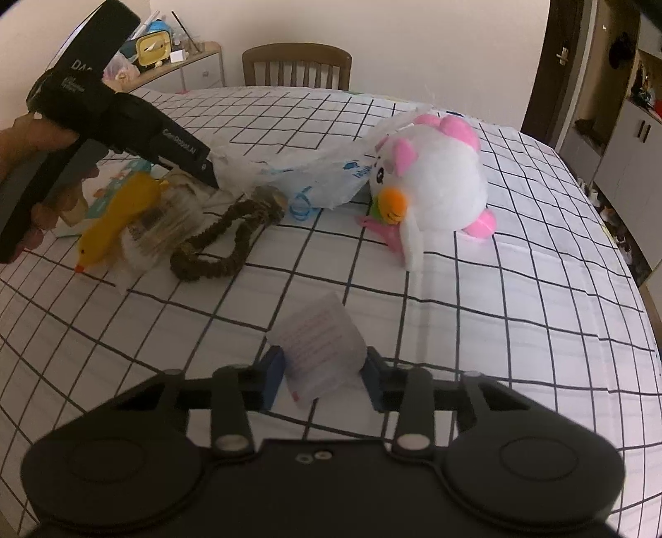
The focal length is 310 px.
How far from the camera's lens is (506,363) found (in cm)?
16.7

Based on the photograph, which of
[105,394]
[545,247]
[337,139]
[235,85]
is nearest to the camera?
[105,394]

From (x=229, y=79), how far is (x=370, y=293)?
1.335 meters

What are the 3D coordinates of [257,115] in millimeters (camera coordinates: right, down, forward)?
(-103, -254, 414)

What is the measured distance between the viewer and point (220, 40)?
0.942 m

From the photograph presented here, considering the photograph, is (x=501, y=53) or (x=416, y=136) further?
(x=501, y=53)

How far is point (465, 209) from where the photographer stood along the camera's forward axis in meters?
0.194

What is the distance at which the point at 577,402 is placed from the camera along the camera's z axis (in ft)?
0.471

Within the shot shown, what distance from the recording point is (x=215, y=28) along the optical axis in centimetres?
89.5

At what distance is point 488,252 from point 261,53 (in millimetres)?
1157

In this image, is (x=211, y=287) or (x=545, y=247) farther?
(x=545, y=247)

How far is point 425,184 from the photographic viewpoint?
18.6cm

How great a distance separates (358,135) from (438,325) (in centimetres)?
28.4

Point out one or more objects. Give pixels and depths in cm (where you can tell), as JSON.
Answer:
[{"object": "checked table", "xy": [496, 289], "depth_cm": 20.6}, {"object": "limp translucent packet", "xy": [320, 347]}, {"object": "plush toy", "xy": [438, 182], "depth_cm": 18.3}]

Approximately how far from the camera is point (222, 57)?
39.51 inches

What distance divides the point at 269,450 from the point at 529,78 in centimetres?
141.3

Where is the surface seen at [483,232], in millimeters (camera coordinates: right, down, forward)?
(134, -42, 235)

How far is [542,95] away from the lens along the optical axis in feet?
6.114
